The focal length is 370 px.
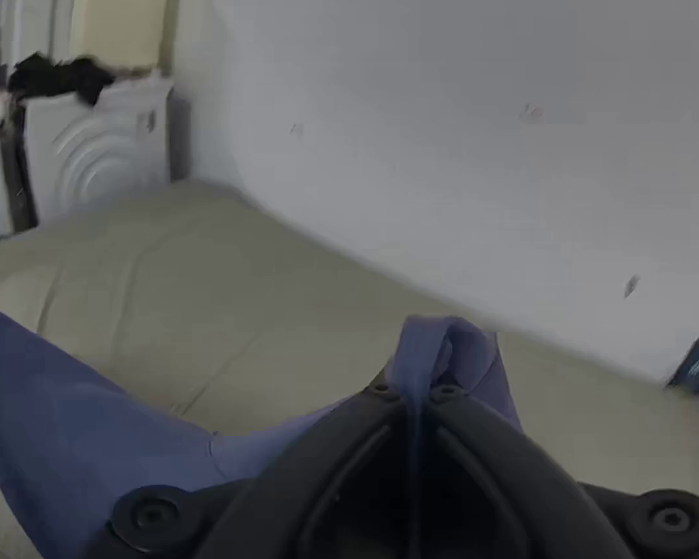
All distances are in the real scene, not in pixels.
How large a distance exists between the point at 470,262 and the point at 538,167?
285 mm

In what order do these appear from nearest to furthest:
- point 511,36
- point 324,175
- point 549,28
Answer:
point 549,28, point 511,36, point 324,175

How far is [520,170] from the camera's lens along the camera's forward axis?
0.698 meters

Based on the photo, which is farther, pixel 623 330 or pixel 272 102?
pixel 272 102

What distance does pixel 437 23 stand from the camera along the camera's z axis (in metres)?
0.661

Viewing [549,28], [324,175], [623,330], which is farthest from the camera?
[324,175]

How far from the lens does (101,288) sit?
73.8 cm

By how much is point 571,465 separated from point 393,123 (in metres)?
0.817

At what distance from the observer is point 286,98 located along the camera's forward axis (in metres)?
1.001

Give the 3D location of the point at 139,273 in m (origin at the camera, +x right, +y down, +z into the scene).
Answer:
(-0.502, 0.007, 0.809)

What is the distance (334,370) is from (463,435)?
0.611m

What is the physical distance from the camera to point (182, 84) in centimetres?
129.4

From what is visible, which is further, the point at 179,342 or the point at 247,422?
the point at 179,342

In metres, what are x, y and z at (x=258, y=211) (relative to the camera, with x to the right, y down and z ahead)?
(-0.296, -0.208, 1.160)

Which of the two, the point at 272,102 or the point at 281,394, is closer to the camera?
the point at 281,394

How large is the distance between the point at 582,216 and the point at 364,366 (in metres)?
0.540

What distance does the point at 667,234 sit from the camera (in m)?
0.560

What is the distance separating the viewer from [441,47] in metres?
0.682

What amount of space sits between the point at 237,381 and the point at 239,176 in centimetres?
85.2

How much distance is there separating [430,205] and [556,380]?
49.6 centimetres

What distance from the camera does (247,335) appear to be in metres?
0.716

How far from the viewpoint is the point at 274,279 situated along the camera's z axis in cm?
88.3

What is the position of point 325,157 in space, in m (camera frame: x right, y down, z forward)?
(-0.074, -0.336, 0.997)
